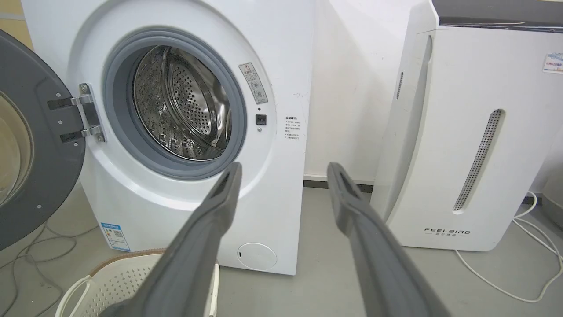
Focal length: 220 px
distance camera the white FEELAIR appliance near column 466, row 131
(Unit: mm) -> about 525 mm
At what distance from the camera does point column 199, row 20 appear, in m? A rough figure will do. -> about 0.39 m
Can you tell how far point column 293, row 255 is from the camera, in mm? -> about 585 mm
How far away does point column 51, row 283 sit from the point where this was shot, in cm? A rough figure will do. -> about 60 cm
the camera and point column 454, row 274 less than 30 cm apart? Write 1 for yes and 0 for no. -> 0
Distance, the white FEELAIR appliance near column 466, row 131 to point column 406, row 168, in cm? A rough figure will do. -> about 18 cm
